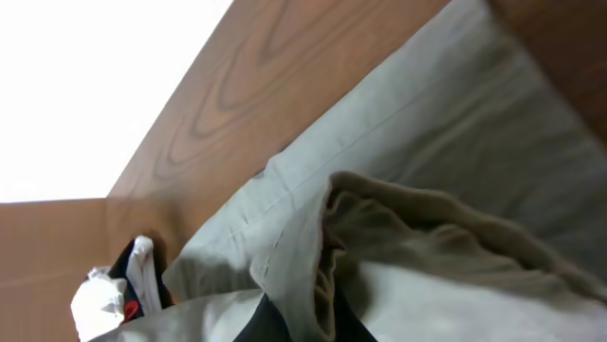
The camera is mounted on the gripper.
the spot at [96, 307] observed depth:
19.5 inches
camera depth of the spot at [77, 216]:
36.4 inches
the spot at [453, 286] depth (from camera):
6.3 inches
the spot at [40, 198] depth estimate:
35.2 inches
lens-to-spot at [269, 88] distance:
12.5 inches
